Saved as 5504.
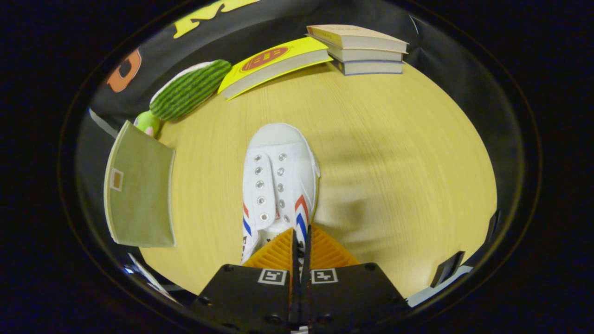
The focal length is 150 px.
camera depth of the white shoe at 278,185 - 15.0 cm.
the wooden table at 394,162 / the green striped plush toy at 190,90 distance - 47.5 cm.
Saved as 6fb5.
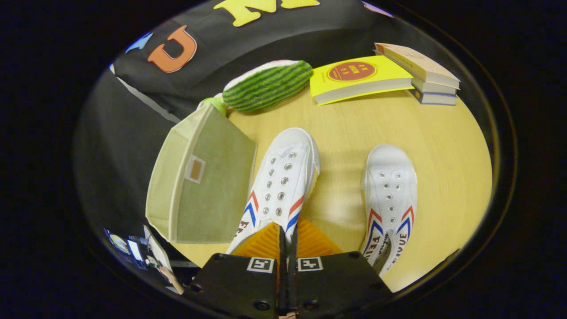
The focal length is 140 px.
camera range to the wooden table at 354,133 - 26.1 cm.
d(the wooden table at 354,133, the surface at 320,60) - 45.9 cm.
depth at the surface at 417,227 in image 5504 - 12.4 cm.
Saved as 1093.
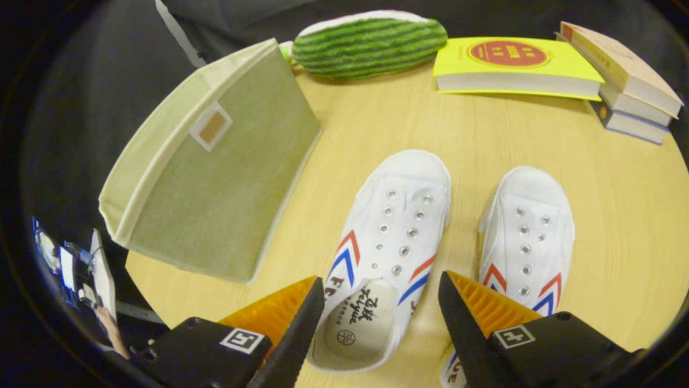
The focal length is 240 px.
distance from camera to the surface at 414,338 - 16.3 cm.
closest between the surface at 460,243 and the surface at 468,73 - The surface at 460,243.
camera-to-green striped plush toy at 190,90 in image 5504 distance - 25.0 cm.
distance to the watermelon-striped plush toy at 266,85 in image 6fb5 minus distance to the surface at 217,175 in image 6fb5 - 9.8 cm.
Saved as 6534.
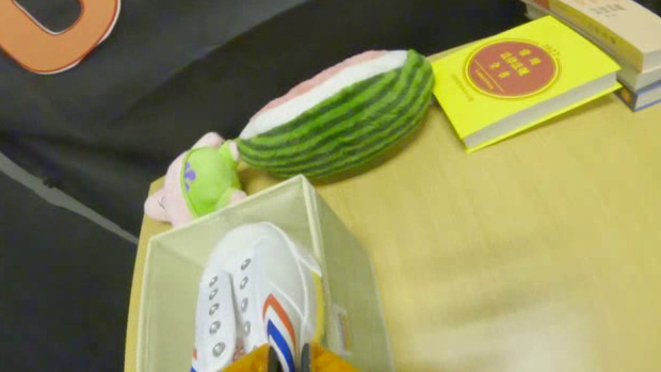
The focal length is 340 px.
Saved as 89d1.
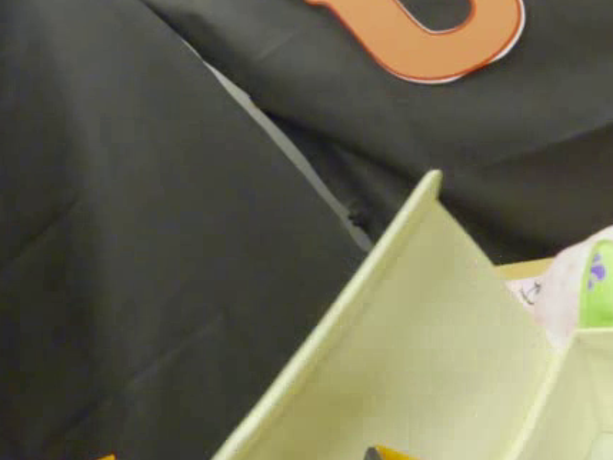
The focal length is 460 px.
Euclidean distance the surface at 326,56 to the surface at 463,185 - 33.8 cm.
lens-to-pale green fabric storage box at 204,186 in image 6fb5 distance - 18.6 cm.
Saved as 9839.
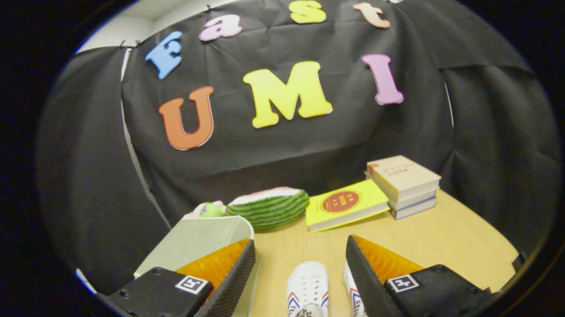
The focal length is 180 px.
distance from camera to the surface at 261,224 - 52.9 cm.
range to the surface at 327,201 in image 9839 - 59.3 cm.
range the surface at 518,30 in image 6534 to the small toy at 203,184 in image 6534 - 58.7 cm.
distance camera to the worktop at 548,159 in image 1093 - 19.5 cm.
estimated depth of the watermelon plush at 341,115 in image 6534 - 39.5 cm.
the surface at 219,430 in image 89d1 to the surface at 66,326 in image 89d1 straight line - 38.1 cm.
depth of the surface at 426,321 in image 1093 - 17.0 cm.
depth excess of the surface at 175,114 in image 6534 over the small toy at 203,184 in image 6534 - 16.4 cm.
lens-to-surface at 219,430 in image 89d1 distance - 81.1 cm.
